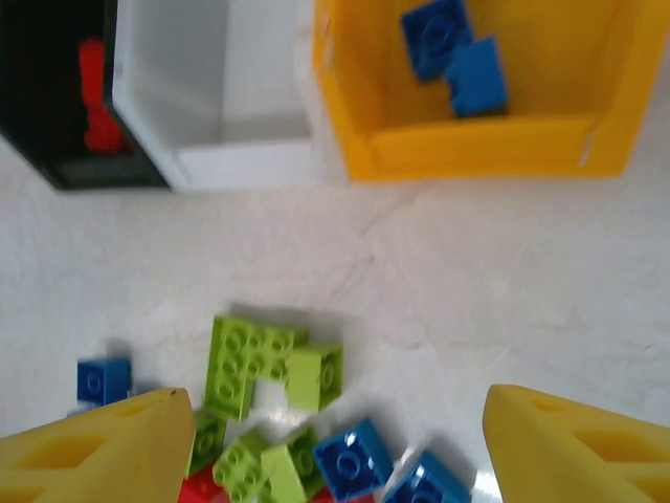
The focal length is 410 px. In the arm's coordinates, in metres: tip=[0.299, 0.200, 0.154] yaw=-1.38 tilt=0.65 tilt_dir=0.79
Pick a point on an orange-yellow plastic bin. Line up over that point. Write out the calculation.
Orange-yellow plastic bin: pixel (580, 58)
Spot straight below the gripper: (438, 333)
Offset right in the picture ≈ 0.072 m
Offset up in the picture ≈ 0.135 m
Picture right, in the arm's axes = (cos(yaw), sin(yaw)) = (cos(-1.38), sin(-1.38)) = (0.190, -0.982)
Picture up, in the arm's axes = (-sin(yaw), cos(yaw)) = (0.982, 0.190)
Move = offset right × picture right + offset up × picture up = 0.072 × (0.190, -0.982) + 0.135 × (0.982, 0.190) = (0.146, -0.045) m
New position = tip + move = (0.299, 0.200) + (0.146, -0.045) = (0.445, 0.155) m
Distance to move = √(0.146² + (-0.045)²) = 0.153 m
Lined up to begin with (within 0.02 m)? 0.153 ≥ 0.02, so no
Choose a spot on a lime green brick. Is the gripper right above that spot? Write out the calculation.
Lime green brick: pixel (315, 362)
Spot straight below the gripper: (438, 333)
Offset right in the picture ≈ -0.060 m
Offset up in the picture ≈ -0.014 m
Picture right, in the arm's axes = (cos(yaw), sin(yaw)) = (cos(-1.38), sin(-1.38)) = (0.190, -0.982)
Picture up, in the arm's axes = (-sin(yaw), cos(yaw)) = (0.982, 0.190)
Move = offset right × picture right + offset up × picture up = -0.060 × (0.190, -0.982) + (-0.014) × (0.982, 0.190) = (-0.025, 0.056) m
New position = tip + move = (0.299, 0.200) + (-0.025, 0.056) = (0.274, 0.256) m
Distance to move = √((-0.025)² + 0.056²) = 0.061 m
Lined up (within 0.02 m)? 0.061 ≥ 0.02, so no
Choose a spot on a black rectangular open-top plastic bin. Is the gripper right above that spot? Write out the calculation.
Black rectangular open-top plastic bin: pixel (43, 31)
Spot straight below the gripper: (438, 333)
Offset right in the picture ≈ -0.253 m
Offset up in the picture ≈ 0.203 m
Picture right, in the arm's axes = (cos(yaw), sin(yaw)) = (cos(-1.38), sin(-1.38)) = (0.190, -0.982)
Picture up, in the arm's axes = (-sin(yaw), cos(yaw)) = (0.982, 0.190)
Move = offset right × picture right + offset up × picture up = -0.253 × (0.190, -0.982) + 0.203 × (0.982, 0.190) = (0.151, 0.287) m
New position = tip + move = (0.299, 0.200) + (0.151, 0.287) = (0.450, 0.487) m
Distance to move = √(0.151² + 0.287²) = 0.324 m
Lined up (within 0.02 m)? 0.324 ≥ 0.02, so no
